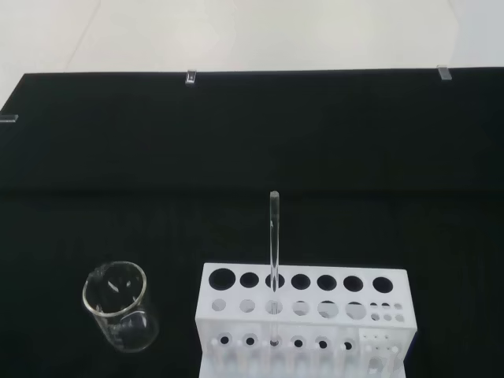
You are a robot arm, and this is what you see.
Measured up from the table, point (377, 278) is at 9 centimetres.
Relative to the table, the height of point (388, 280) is 9 centimetres.
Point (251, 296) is 9 centimetres above the table.
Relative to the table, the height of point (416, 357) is 0 centimetres.
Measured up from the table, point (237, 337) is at 5 centimetres.
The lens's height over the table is 54 centimetres.
